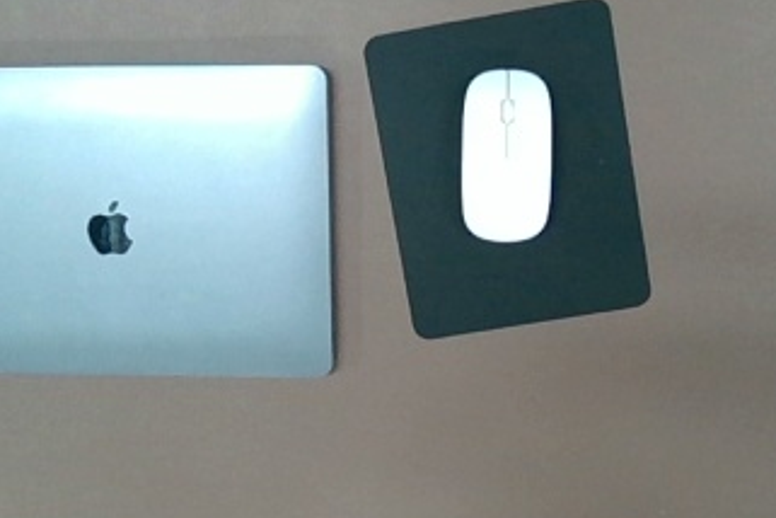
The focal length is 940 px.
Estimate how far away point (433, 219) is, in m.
0.626
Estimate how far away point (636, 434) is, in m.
0.644
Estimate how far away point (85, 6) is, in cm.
61.5
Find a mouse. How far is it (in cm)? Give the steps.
Location: (506, 107)
Opposite edges: (507, 68), (507, 243)
Size in pixels = 243 − 68 = 175 px
Physical size ≈ 11.2 cm
Distance from the camera = focal length × physical size / size in pixels = 940 × 11.2 / 175 = 60.2 cm
